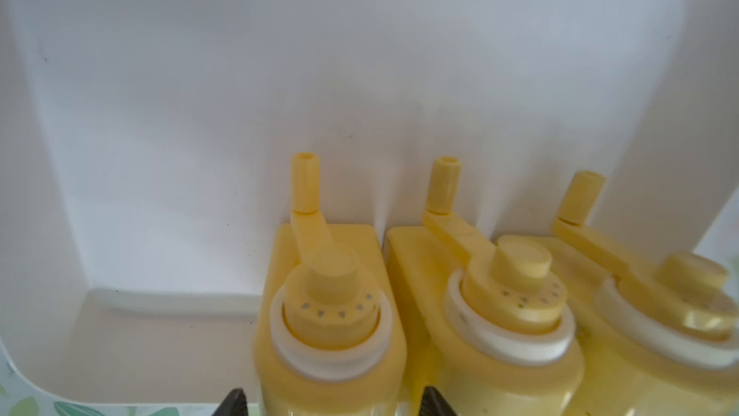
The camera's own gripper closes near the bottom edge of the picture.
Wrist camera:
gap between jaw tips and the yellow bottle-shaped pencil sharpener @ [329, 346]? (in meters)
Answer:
0.027 meters
